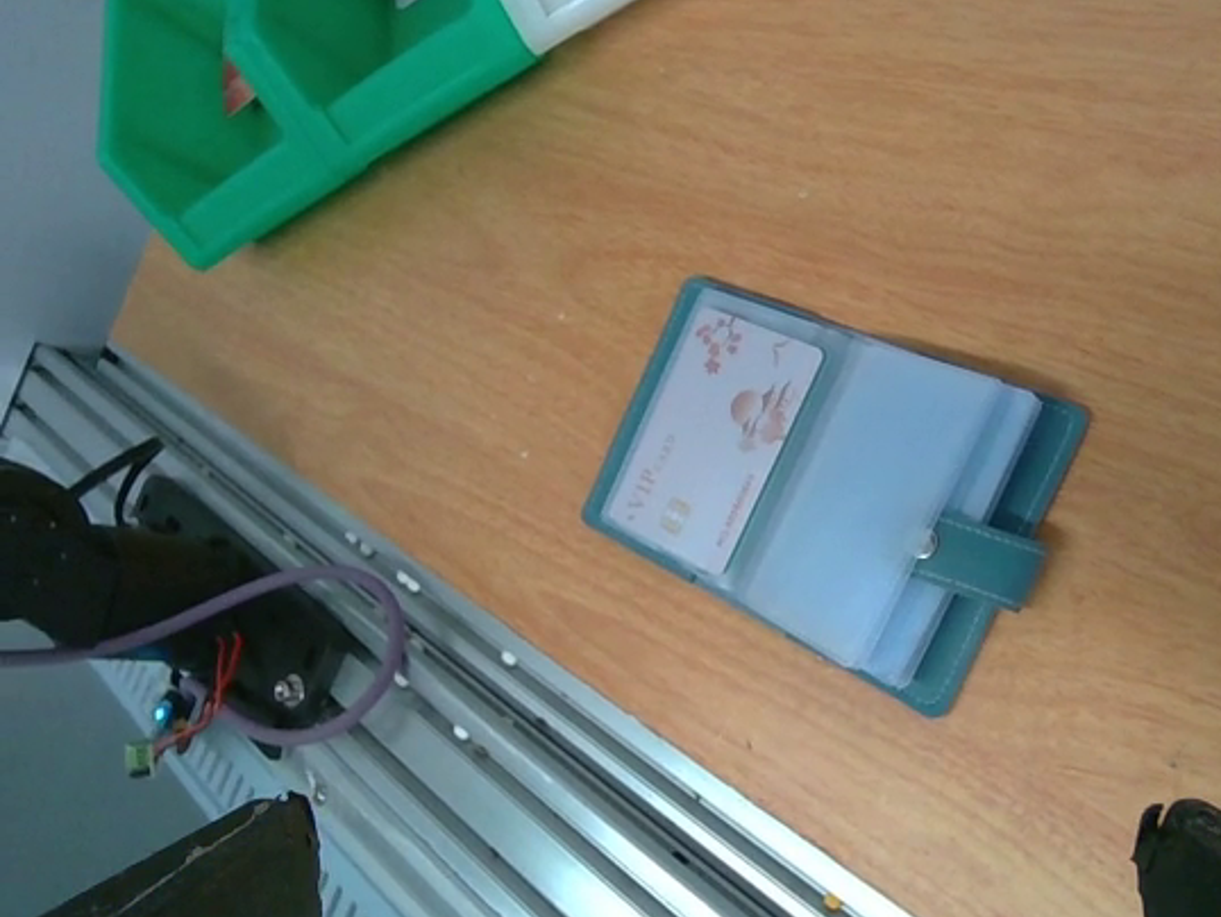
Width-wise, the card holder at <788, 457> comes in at 9.5 cm.
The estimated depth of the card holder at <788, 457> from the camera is 29.9 cm.
